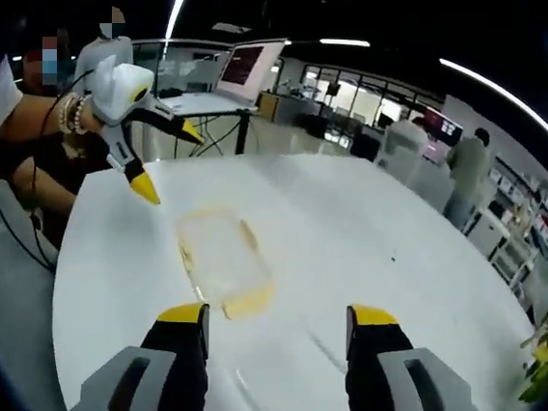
Q: From the camera, how far is the surface at (328, 150) in feet?
A: 13.8
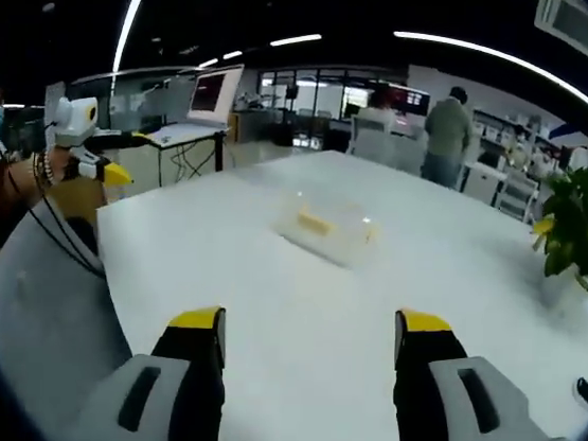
Q: From the camera, how far is the surface at (324, 67) in feet?
A: 15.8
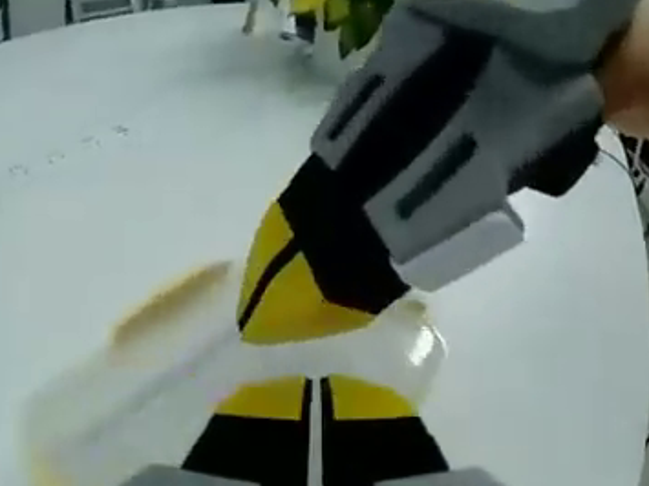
Q: From the camera, how far is the surface at (436, 346) in feet?
A: 0.9
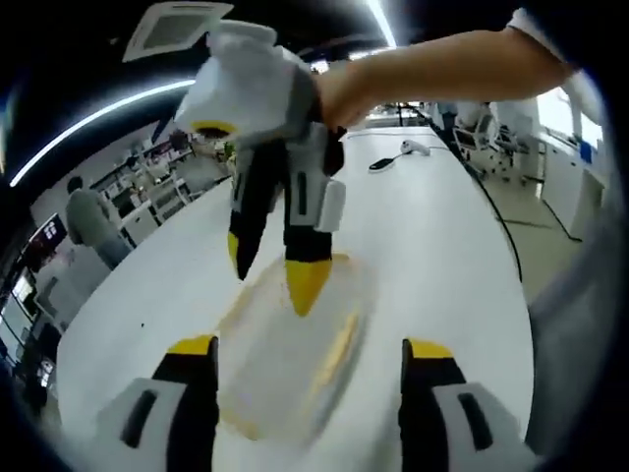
Q: From the camera, how far is the surface at (221, 190) in feet?
A: 3.1
